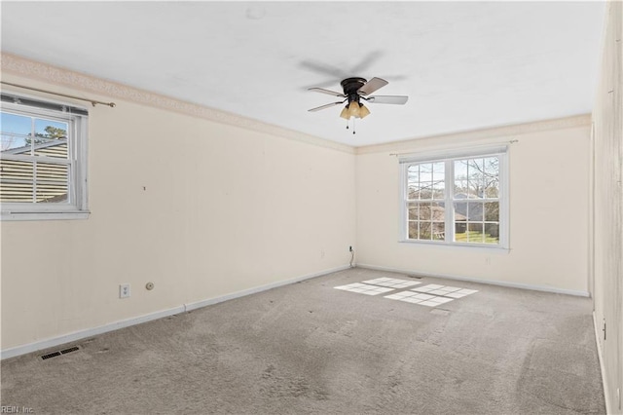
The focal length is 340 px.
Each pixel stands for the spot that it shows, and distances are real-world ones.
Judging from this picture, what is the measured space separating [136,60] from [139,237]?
5.54 feet

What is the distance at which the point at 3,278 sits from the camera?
2.71 m

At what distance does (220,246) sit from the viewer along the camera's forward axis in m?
4.30

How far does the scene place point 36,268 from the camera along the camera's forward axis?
2.88 meters

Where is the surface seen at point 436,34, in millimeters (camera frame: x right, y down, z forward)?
(880, -1216, 2428)

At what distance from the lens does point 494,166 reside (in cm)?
529

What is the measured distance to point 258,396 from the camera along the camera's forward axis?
216 centimetres

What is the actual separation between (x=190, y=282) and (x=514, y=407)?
326 centimetres

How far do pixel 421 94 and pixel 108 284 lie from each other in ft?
12.1

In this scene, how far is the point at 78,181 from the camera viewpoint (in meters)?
3.14

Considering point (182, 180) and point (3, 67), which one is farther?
point (182, 180)

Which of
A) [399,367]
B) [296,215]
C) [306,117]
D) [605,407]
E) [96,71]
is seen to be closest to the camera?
[605,407]

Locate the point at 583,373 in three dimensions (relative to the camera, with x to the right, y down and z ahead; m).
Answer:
(1.91, 1.16, 2.42)

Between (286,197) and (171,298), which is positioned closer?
(171,298)

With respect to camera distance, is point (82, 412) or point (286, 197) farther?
point (286, 197)

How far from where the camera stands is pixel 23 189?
287cm

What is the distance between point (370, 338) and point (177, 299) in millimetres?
2169

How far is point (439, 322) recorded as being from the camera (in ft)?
11.5

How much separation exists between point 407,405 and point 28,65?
12.5 feet

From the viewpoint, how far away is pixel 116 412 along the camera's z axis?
2006mm

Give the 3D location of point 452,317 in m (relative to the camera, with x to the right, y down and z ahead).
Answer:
(1.50, 1.17, 3.68)

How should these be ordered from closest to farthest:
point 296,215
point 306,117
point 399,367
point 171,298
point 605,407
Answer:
1. point 605,407
2. point 399,367
3. point 171,298
4. point 306,117
5. point 296,215

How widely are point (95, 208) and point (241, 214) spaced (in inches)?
68.5
